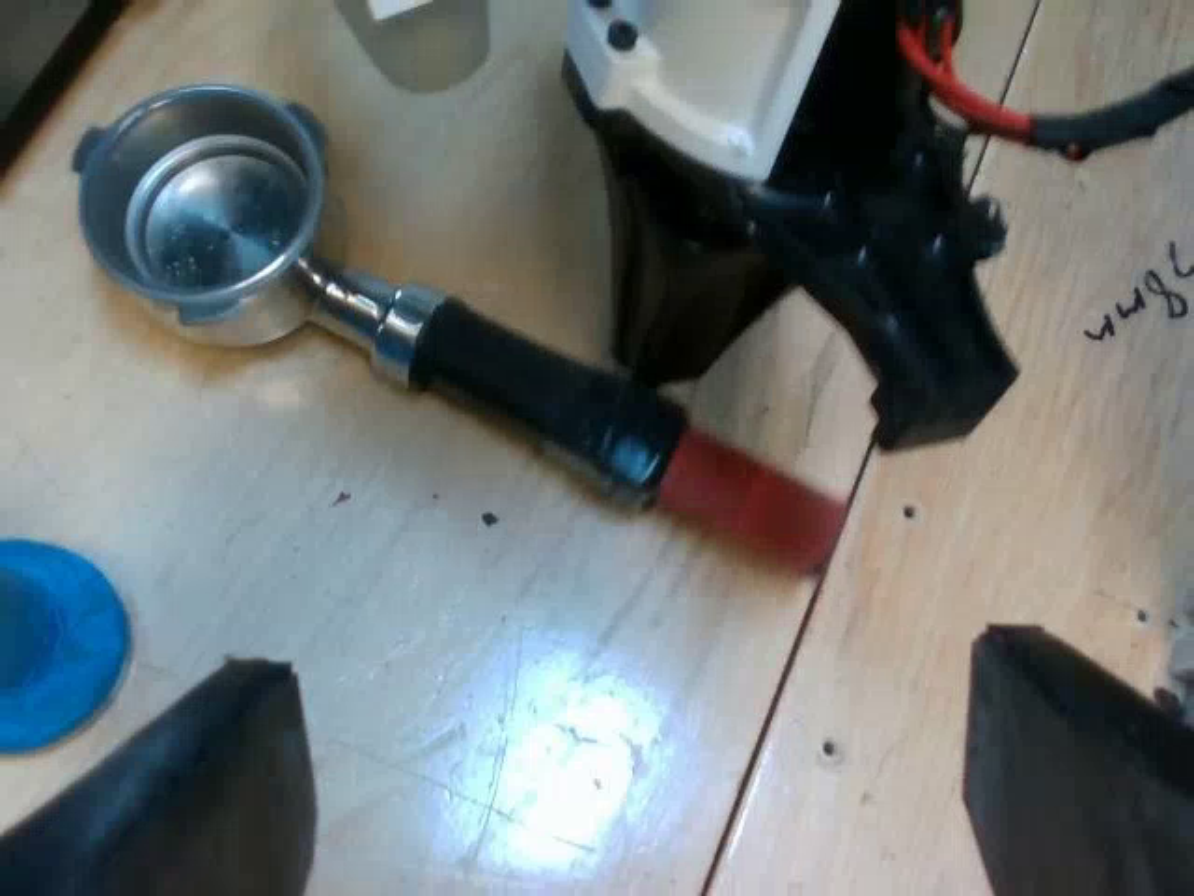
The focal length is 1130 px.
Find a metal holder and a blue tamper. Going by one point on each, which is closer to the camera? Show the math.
Metal holder: pixel (202, 210), depth ≈ 29.8 cm
Blue tamper: pixel (47, 644), depth ≈ 25.6 cm
Compare the depths: 25.6 < 29.8
Closer to the camera: blue tamper
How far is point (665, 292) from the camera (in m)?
0.245
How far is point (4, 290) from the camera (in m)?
0.303
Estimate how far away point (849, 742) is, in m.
0.292
